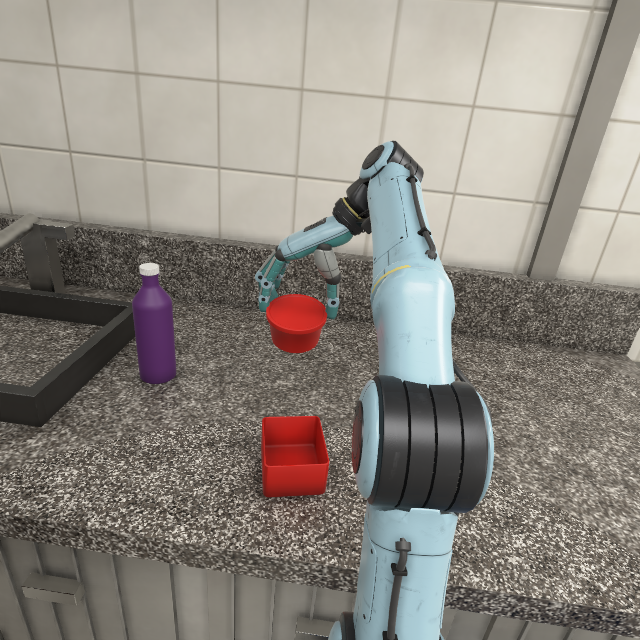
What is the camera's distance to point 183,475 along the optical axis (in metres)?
0.857

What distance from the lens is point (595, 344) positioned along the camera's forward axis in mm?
1485

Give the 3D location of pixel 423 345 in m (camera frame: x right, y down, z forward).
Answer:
(0.092, 0.023, 0.394)

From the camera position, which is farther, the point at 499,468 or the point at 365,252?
the point at 365,252

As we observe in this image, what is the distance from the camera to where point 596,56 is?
118.3 cm

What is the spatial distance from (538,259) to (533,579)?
38.87 inches

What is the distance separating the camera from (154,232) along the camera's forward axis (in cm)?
152.0

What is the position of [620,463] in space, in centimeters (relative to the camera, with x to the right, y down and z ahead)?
(68.1, 32.5, 100.1)

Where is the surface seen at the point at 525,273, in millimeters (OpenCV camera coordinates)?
(682, -154, 1466)

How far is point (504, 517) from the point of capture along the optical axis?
836 millimetres

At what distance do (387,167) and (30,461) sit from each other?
0.849m

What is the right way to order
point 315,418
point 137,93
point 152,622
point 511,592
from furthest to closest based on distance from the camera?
1. point 137,93
2. point 152,622
3. point 315,418
4. point 511,592

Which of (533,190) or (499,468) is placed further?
(533,190)

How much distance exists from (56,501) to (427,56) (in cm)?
137.9

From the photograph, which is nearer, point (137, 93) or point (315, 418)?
point (315, 418)

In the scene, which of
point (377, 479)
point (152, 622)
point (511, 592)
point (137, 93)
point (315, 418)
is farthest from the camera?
point (137, 93)

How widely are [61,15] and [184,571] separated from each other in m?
1.535

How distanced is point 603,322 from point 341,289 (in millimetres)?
866

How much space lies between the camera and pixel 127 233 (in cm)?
148.8

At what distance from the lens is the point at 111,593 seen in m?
0.994

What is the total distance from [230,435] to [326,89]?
100.7 centimetres

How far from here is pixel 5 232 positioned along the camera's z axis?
47.74 inches

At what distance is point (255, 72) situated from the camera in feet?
4.243
